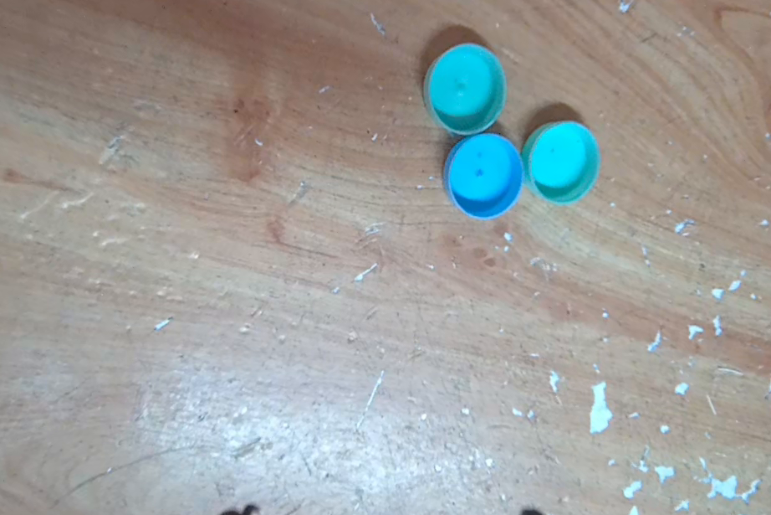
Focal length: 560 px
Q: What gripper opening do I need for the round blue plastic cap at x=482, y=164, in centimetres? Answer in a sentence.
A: Edge to edge, the round blue plastic cap at x=482, y=164 spans 2.7 centimetres.
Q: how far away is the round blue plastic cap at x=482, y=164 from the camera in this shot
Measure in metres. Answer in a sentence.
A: The range from the camera to the round blue plastic cap at x=482, y=164 is 0.191 metres.
